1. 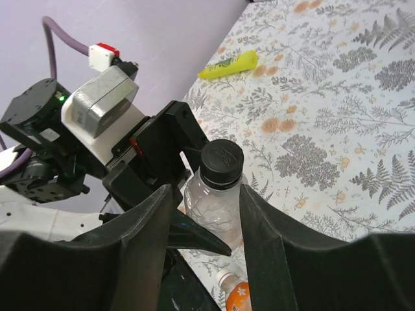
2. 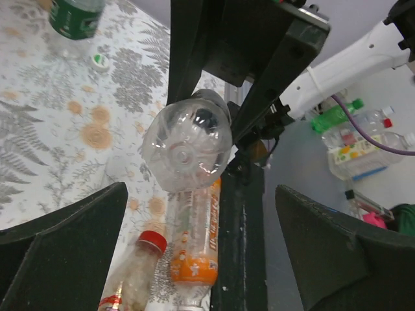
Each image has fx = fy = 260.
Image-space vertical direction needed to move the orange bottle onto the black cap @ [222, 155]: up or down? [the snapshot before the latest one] up
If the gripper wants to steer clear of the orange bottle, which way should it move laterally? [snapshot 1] left
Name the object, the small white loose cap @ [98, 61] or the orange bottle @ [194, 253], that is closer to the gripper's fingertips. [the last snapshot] orange bottle
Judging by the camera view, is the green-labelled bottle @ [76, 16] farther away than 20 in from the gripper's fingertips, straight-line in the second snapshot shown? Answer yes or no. No
